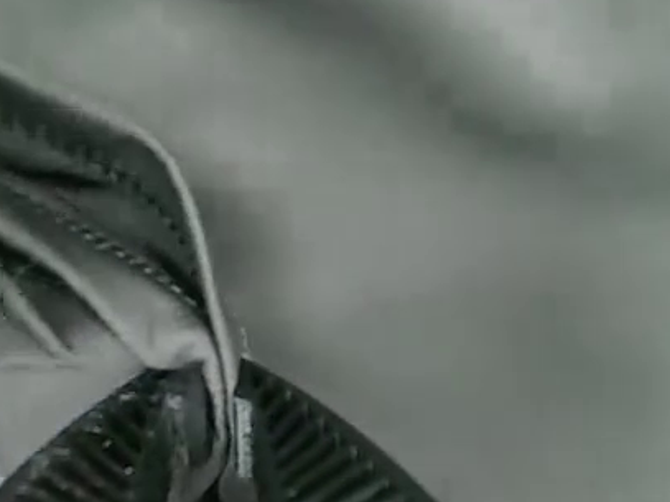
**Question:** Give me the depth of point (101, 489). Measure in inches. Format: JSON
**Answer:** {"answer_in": 3.8}

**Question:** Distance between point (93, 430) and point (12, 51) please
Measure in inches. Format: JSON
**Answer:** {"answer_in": 2.5}

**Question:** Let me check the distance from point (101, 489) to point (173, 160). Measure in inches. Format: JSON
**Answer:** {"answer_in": 2.4}

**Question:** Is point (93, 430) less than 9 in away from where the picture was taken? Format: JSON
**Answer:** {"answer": true}

